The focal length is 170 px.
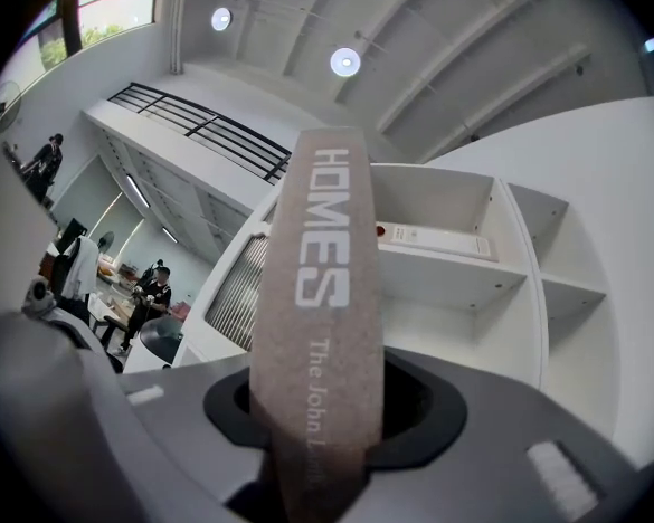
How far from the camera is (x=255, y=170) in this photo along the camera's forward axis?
2.178 metres

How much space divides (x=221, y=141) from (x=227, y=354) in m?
3.041

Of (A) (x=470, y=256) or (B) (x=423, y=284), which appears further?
(B) (x=423, y=284)

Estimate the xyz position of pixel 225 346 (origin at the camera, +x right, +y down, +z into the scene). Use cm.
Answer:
(-19.5, 16.1, 27.5)

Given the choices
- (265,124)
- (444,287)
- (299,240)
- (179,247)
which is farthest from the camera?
(179,247)

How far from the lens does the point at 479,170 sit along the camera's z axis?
0.871 meters

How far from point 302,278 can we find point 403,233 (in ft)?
0.987

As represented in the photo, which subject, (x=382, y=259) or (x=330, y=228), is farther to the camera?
(x=382, y=259)

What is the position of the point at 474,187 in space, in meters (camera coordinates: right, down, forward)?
(0.430, -0.222, 0.372)

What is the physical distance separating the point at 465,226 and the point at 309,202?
644mm

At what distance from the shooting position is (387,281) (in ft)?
1.305

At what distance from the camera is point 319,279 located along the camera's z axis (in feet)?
0.213

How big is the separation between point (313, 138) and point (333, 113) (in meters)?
4.373

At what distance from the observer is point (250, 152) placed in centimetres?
218.7

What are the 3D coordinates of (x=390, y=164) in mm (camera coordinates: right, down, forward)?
(191, -295, 453)

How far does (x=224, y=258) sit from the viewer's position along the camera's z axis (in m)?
0.407

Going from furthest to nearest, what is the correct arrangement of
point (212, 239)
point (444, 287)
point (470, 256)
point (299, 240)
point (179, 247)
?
point (179, 247)
point (212, 239)
point (444, 287)
point (470, 256)
point (299, 240)

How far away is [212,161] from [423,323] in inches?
102.04

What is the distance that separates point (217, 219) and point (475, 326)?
3.561 m

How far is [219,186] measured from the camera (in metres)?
1.737

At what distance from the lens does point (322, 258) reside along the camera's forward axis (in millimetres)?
68

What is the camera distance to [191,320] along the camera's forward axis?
332 mm

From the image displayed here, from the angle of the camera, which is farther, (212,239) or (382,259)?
(212,239)
